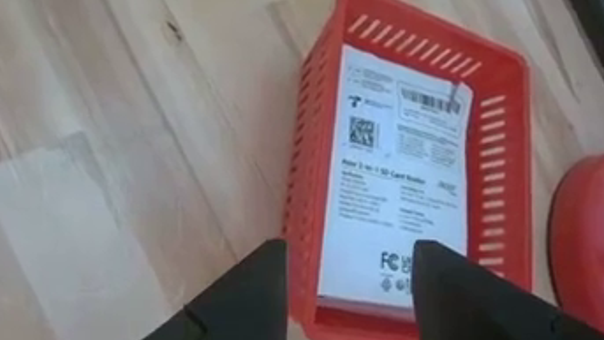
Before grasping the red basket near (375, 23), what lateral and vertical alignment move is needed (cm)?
2.5 to the right; 2.2 up

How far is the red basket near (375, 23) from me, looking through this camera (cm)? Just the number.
26.3

